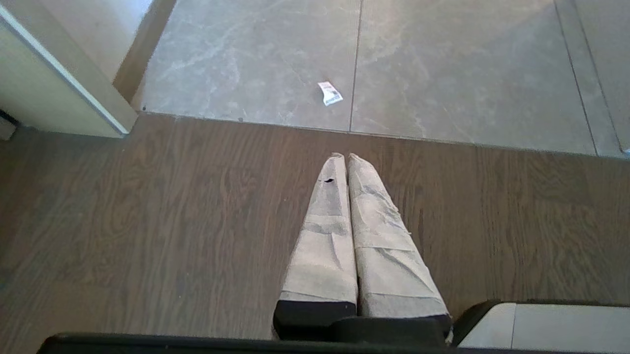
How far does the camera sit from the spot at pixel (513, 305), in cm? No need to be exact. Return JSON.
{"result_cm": 42}
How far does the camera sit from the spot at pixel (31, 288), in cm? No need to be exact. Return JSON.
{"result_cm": 68}
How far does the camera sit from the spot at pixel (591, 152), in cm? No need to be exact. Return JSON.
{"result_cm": 80}
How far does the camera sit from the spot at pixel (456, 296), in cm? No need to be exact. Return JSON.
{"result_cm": 67}
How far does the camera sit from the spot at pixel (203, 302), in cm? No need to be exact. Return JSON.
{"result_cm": 67}
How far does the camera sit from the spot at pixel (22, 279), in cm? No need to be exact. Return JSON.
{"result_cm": 69}
